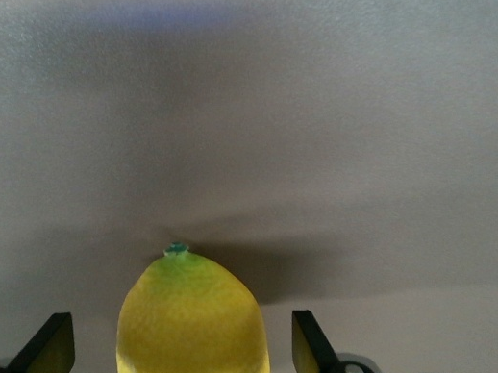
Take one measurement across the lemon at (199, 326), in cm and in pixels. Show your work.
Physical size ~ 5.5 cm
Opposite edges: (118, 326), (263, 326)
Size in pixels = 263 - 118 = 145 px
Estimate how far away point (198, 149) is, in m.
0.14
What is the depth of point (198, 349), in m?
0.12
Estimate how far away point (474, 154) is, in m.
0.13
